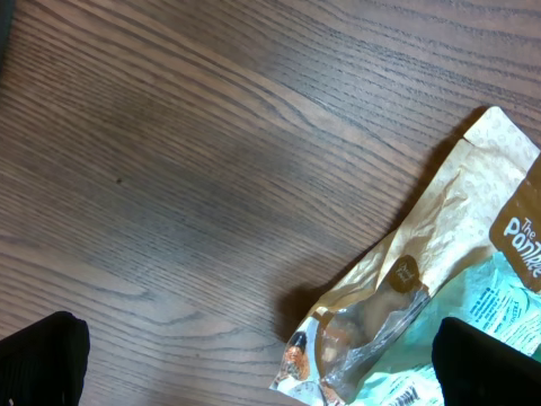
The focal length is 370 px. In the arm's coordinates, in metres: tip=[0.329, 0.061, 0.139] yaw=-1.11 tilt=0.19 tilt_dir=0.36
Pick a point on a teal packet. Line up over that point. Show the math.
Teal packet: at (485, 298)
Where the gripper would land: (250, 197)
Gap right in the picture ≈ 0.128 m
Gap up in the picture ≈ -0.043 m
Picture right, in the arm's axes = (cos(yaw), sin(yaw)) = (cos(-1.11), sin(-1.11)) = (0.445, -0.896)
Picture up, in the arm's axes = (-sin(yaw), cos(yaw)) = (0.896, 0.445)
Move = gap right × picture right + gap up × picture up = 0.128 × (0.445, -0.896) + (-0.043) × (0.896, 0.445) = (0.018, -0.134) m
Goal = tip + move = (0.329, 0.061) + (0.018, -0.134) = (0.347, -0.073) m
Distance to move = √(0.018² + (-0.134)²) = 0.135 m
Already lined up (within 0.02 m)? 0.135 ≥ 0.02, so no
